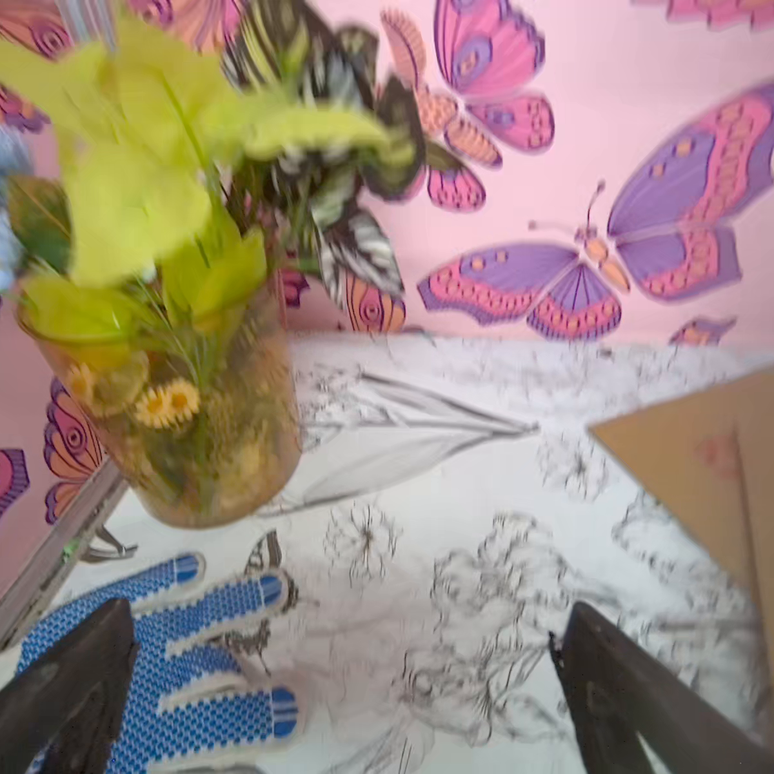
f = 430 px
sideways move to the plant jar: 9.1 centimeters left
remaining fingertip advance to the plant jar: 15.3 centimeters
